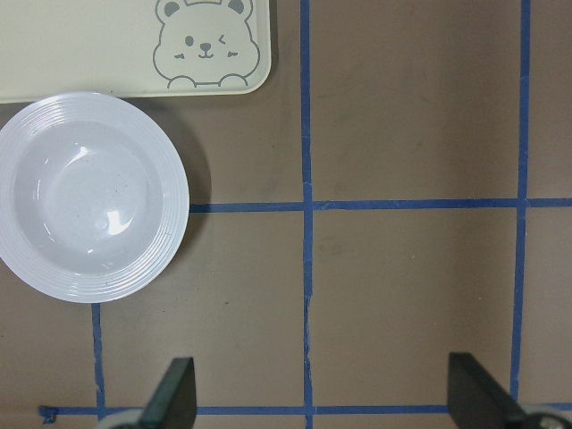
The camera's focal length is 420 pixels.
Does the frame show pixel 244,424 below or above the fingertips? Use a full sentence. Pixel 244,424 appears below the fingertips in the frame.
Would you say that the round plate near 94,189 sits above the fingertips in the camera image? Yes.
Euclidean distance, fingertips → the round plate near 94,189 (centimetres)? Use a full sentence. The round plate near 94,189 sits 38.9 cm from the gripper's fingertips.
